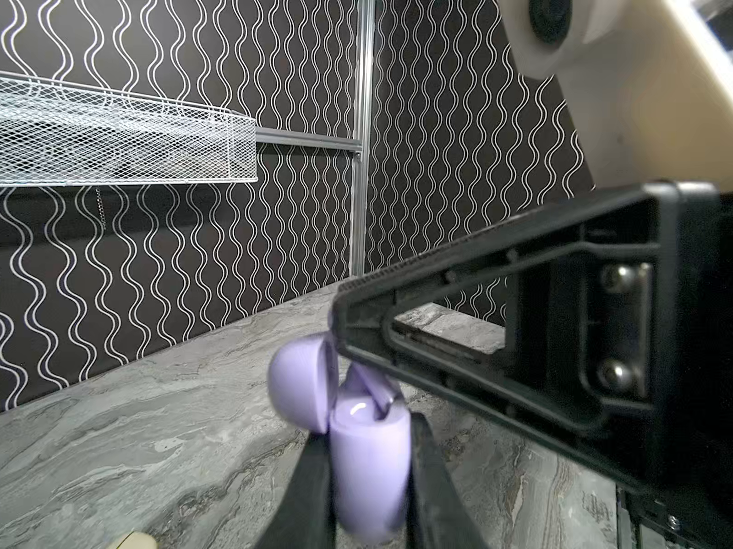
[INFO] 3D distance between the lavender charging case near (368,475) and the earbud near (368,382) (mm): 22
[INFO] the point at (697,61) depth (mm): 67
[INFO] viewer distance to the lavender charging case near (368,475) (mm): 70
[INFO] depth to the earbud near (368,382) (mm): 87
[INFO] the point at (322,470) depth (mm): 69
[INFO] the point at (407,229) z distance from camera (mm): 934
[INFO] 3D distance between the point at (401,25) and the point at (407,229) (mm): 523
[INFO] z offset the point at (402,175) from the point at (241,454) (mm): 484
